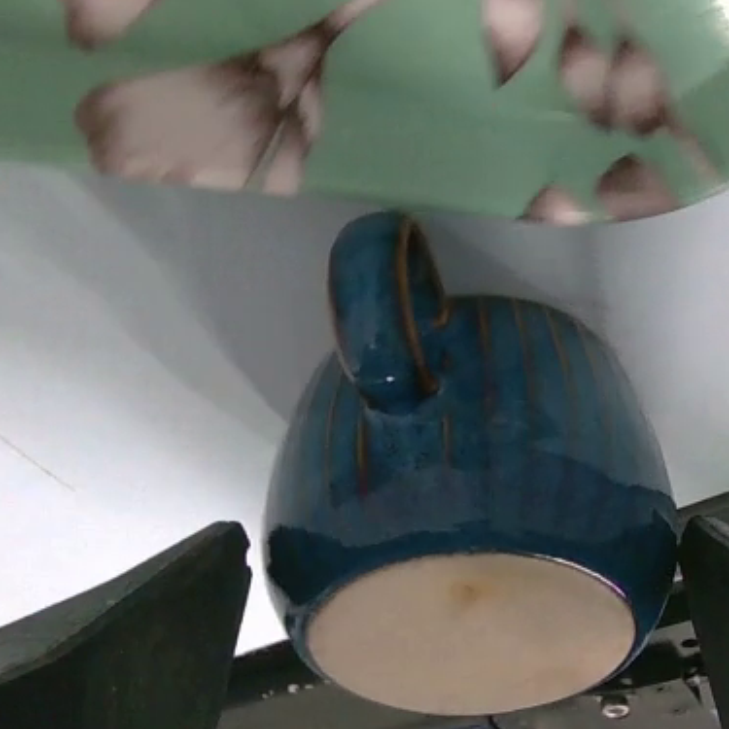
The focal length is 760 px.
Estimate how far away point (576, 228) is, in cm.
15.2
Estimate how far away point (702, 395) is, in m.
0.19
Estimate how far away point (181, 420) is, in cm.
19.1
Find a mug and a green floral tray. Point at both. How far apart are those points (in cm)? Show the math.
Mug: at (471, 556), depth ≈ 12.1 cm
Green floral tray: at (549, 100), depth ≈ 13.0 cm
Offset across the image ≈ 7.8 cm
Depth offset = 13.0 − 12.1 = 0.9 cm
Straight-line distance = √(offset across the image² + depth offset²) = √(7.8² + 0.9²) = 7.9 cm
